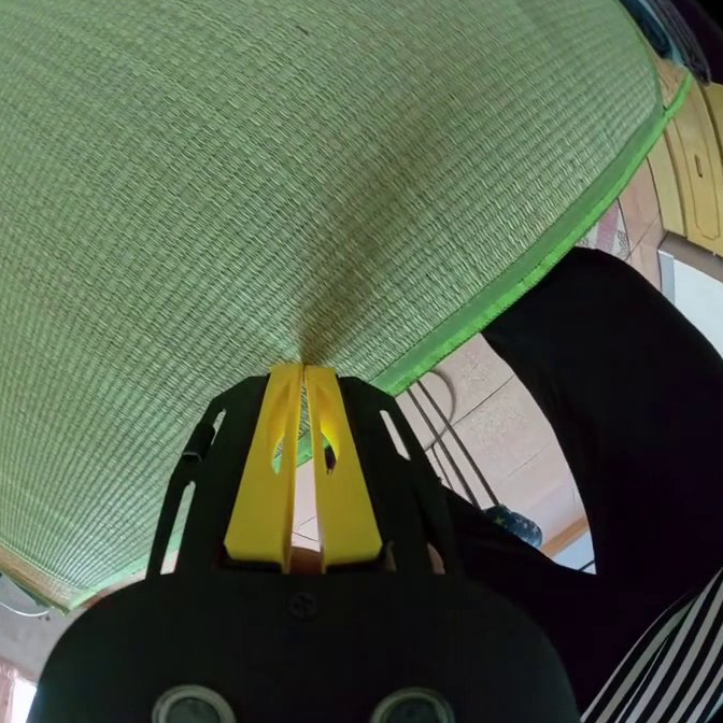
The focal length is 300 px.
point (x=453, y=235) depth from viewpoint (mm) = 142
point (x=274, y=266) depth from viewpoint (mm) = 134
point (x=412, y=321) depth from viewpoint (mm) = 160
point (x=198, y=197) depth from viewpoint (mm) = 112
